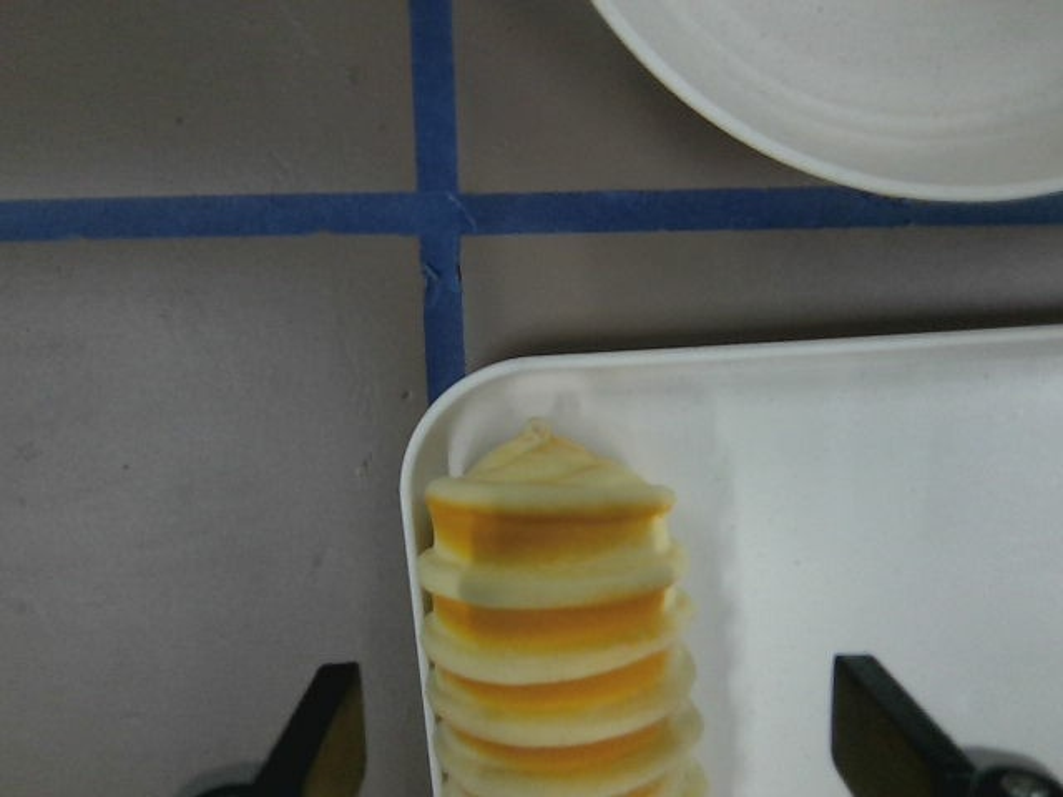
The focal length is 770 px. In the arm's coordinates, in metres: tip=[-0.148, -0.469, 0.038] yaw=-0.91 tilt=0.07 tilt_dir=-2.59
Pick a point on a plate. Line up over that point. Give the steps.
Plate: at (902, 98)
Going straight down, the gripper lands at: (589, 660)
Gap right in the picture ≈ 0.076 m
Gap up in the picture ≈ 0.119 m
Picture right, in the arm's axes = (cos(yaw), sin(yaw)) = (cos(-0.91), sin(-0.91)) = (0.614, -0.790)
Picture up, in the arm's axes = (-sin(yaw), cos(yaw)) = (0.790, 0.614)
Move = gap right × picture right + gap up × picture up = 0.076 × (0.614, -0.790) + 0.119 × (0.790, 0.614) = (0.141, 0.013) m
Goal = tip + move = (-0.148, -0.469) + (0.141, 0.013) = (-0.007, -0.456) m
Length of the move = √(0.141² + 0.013²) = 0.142 m
Lined up before moving (within 0.02 m)? 0.142 ≥ 0.02, so no
